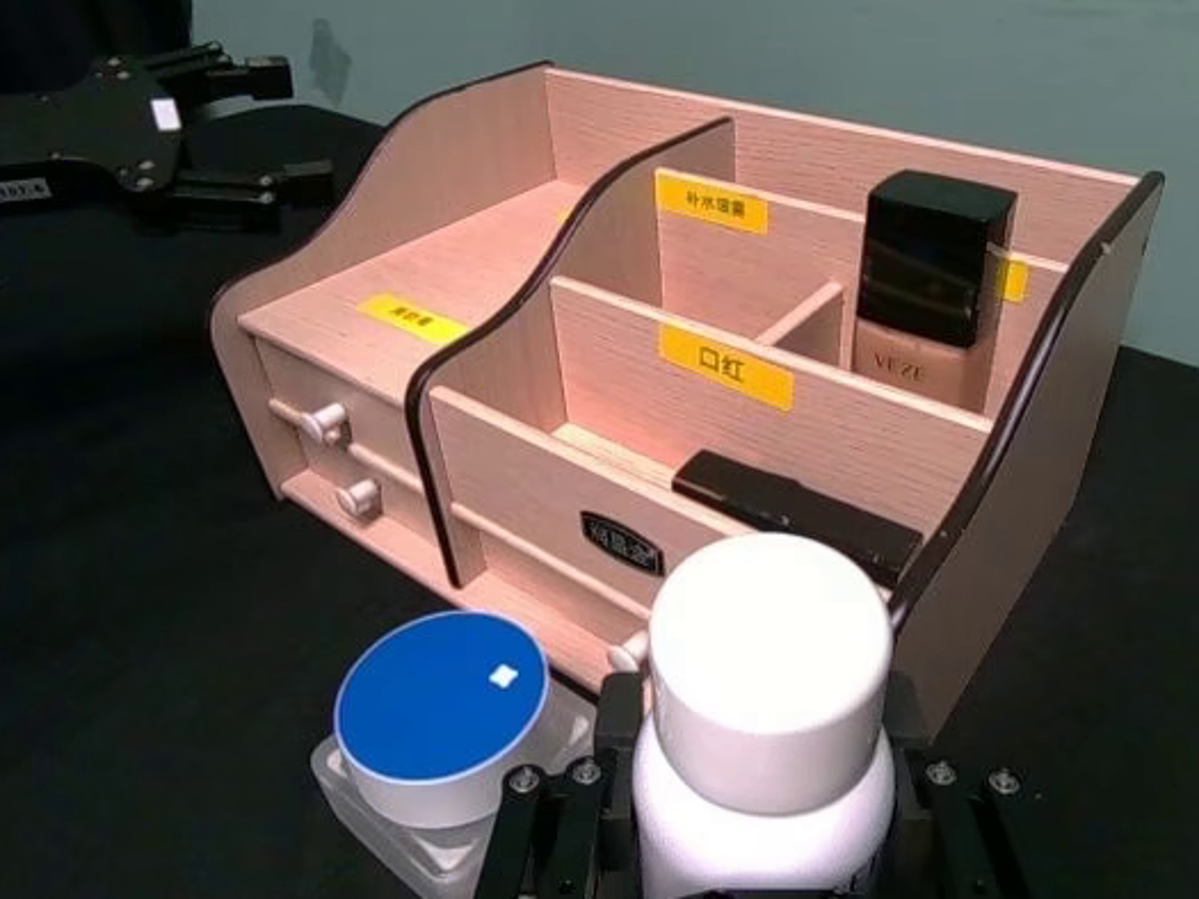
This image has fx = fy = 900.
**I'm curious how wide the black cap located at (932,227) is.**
Best guess: 3.6cm.

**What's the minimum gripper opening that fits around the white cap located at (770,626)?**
I'd put it at 3.0cm.

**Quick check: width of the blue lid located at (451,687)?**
Somewhere near 5.3cm.

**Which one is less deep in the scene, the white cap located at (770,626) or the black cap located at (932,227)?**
Going with the white cap.

